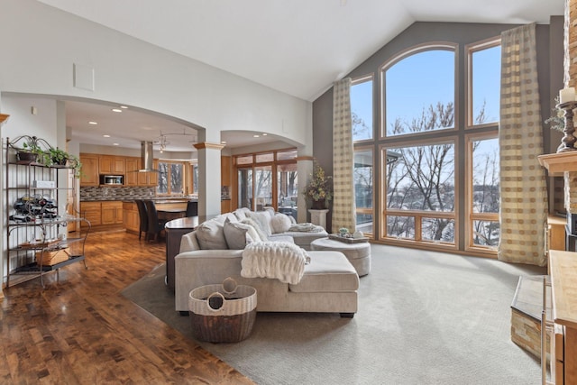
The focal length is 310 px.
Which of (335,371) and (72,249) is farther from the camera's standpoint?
(72,249)

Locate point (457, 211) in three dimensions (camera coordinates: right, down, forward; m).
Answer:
(2.94, 0.33, 5.39)

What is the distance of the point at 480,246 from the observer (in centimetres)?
521

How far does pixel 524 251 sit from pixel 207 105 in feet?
17.5

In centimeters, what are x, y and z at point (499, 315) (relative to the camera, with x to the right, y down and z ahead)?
(191, 111, 280)

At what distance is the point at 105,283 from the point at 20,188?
1.65m

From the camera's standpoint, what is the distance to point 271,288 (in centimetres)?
271

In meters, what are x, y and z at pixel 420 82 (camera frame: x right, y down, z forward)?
(2.50, -2.08, 5.88)

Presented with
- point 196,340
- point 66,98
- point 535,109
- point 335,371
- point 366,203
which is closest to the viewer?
point 335,371

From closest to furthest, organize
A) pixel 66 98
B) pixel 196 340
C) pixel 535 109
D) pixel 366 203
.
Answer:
pixel 196 340 → pixel 66 98 → pixel 535 109 → pixel 366 203

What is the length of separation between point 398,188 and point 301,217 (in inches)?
90.4

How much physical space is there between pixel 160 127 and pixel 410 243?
19.4 ft

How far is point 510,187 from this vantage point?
471cm

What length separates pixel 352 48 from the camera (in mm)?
5875

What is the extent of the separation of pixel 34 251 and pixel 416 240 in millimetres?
6152

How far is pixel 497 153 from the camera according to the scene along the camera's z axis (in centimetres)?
507

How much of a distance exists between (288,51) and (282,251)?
13.2ft

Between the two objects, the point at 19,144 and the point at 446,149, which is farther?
the point at 446,149

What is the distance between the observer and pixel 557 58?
438cm

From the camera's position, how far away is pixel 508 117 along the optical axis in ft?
15.5

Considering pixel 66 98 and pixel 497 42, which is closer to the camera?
pixel 66 98

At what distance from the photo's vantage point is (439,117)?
18.5 feet

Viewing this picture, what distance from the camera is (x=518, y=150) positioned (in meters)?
4.66
